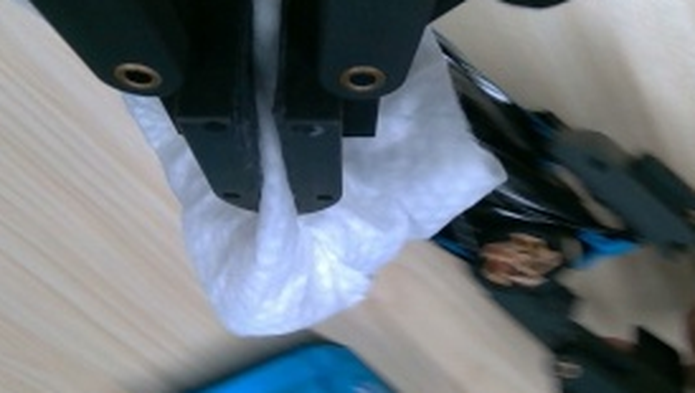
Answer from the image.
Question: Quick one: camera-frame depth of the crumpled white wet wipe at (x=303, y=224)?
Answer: 98 mm

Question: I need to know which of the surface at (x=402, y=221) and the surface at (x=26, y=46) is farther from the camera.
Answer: the surface at (x=26, y=46)

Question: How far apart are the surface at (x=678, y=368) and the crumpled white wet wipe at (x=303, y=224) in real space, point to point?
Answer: 149 mm

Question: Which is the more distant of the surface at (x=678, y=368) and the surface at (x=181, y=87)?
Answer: the surface at (x=678, y=368)

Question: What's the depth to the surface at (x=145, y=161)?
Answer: 201 mm

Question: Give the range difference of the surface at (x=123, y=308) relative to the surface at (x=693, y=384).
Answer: 72 mm

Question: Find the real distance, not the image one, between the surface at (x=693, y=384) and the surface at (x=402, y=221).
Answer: 137 mm

